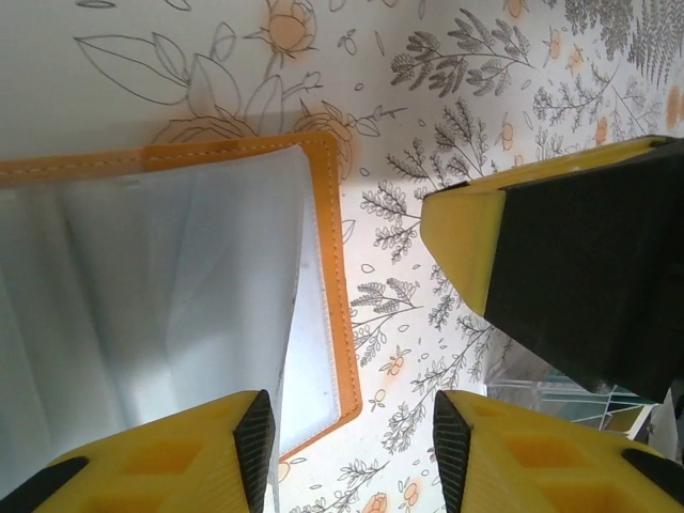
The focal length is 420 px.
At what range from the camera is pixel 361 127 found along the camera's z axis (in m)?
0.151

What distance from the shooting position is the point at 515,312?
10.9cm

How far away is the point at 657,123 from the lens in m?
0.376

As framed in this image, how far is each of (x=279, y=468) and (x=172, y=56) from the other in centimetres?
13.7

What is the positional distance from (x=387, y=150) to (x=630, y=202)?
93mm

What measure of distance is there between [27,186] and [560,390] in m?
0.236

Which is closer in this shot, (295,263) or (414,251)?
(295,263)

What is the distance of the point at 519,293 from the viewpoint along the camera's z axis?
0.106 m

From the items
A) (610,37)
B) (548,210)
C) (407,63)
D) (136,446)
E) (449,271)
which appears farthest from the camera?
(610,37)

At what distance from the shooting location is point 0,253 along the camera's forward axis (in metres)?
0.086

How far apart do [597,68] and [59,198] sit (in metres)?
0.317

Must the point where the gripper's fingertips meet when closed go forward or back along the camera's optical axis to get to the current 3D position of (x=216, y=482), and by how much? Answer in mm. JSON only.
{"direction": "back", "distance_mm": 34}

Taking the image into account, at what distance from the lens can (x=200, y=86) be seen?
11.3 cm

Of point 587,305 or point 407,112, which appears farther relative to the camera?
point 407,112

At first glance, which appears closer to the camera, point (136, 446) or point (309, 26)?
point (136, 446)

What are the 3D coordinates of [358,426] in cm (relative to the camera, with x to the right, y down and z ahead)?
(0.5, 7.1, 17.4)

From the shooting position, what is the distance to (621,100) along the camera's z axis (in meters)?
0.311

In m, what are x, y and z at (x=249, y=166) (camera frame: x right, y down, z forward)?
(-0.027, -0.026, 0.119)

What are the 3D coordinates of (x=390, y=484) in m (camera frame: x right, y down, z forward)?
(0.021, 0.107, 0.194)

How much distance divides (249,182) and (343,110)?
0.048 meters

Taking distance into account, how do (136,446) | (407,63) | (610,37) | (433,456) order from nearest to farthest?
(136,446)
(407,63)
(433,456)
(610,37)

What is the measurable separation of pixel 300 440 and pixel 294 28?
5.57 inches

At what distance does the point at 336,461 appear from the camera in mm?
168

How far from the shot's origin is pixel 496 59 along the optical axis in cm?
19.9

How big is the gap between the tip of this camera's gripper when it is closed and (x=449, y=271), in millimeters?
51

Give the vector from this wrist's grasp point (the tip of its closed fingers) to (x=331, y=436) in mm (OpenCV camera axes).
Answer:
(-7, 37, 71)

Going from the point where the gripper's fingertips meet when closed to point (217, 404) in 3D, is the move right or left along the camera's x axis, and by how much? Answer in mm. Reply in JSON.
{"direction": "left", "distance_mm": 27}
